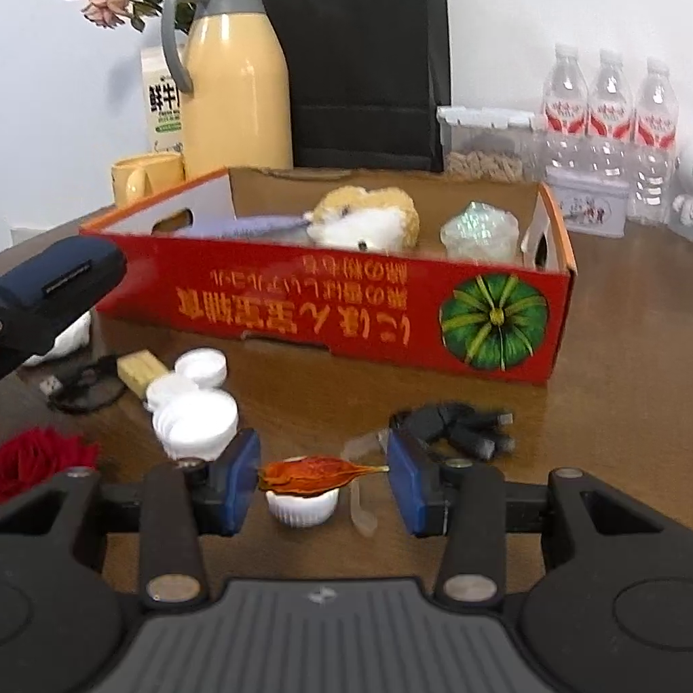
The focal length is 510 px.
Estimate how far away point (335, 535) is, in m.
0.19
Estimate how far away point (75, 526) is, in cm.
6.7
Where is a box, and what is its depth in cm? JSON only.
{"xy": [423, 310], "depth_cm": 26.9}
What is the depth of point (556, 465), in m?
0.21
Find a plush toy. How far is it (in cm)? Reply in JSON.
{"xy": [377, 221], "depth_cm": 39.5}
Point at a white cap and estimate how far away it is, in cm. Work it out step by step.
Position in the image: (204, 365)
Endpoints: (174, 368), (227, 368)
Size in pixels = 227 − 174 = 53 px
Real size ≈ 3.1 cm
Distance from the camera = focal length × real size / size in pixels = 510 × 3.1 / 53 = 29.8 cm
